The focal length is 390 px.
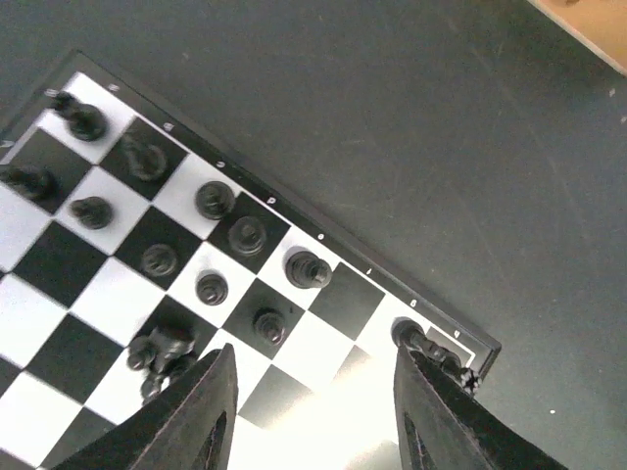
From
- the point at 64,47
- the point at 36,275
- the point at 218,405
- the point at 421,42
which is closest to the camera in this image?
the point at 218,405

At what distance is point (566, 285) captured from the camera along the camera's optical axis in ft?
0.81

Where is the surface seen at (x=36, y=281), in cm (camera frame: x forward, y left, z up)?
(17.7, 13.0, -2.0)

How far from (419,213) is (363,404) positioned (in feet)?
0.37

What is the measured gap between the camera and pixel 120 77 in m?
0.19

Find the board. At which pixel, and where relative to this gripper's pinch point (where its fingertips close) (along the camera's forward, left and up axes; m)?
[118,284], offset (0.088, 0.095, 0.011)

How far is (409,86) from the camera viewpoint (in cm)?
23.3

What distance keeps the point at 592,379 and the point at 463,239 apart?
0.13 meters

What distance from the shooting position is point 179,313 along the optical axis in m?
0.19

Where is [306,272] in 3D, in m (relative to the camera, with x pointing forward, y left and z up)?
(0.192, 0.004, -0.017)

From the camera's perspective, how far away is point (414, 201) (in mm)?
231

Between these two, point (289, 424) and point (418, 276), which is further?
point (418, 276)

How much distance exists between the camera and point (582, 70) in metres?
0.26

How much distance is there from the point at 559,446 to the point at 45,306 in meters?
0.31

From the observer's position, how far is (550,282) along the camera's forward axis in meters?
0.25

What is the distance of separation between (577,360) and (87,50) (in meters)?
0.34

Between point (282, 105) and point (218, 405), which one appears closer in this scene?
point (218, 405)

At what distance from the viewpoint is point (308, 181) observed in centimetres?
21.9
